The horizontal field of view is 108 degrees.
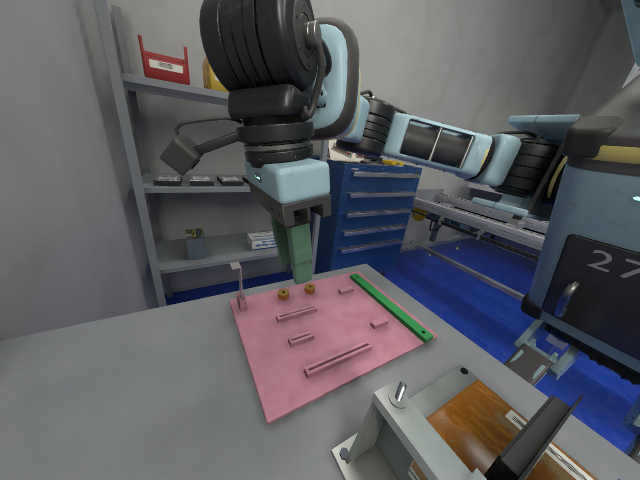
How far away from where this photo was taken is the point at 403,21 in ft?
5.430

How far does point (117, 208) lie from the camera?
0.873 metres

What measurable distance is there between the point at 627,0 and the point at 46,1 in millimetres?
1057

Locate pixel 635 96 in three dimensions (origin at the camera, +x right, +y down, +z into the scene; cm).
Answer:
(42.6, -19.4, 31.3)

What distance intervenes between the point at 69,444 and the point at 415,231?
2.874m

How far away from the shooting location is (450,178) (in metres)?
2.655

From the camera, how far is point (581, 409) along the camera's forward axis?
45.08 inches

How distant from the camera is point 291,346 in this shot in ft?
1.003

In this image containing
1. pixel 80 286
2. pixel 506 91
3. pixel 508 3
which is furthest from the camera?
pixel 506 91

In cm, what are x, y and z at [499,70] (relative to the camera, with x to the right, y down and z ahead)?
(181.4, -171.2, 234.5)

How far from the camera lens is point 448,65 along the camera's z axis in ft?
6.579

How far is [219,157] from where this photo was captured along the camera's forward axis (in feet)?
4.675

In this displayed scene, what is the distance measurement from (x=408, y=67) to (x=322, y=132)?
2.104 m

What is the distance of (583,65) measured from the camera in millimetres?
3105

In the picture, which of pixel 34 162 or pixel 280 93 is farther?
pixel 34 162

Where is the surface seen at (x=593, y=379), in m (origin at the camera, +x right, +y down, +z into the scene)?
(1.552, 0.792, 1.317)

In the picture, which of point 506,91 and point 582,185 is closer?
point 582,185

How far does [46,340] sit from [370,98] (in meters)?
0.573

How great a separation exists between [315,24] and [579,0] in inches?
174.44

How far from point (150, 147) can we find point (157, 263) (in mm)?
645

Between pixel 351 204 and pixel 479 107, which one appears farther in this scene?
pixel 479 107

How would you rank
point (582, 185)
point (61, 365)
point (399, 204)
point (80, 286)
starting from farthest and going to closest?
point (399, 204)
point (80, 286)
point (582, 185)
point (61, 365)

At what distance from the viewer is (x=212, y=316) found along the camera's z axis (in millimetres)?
351
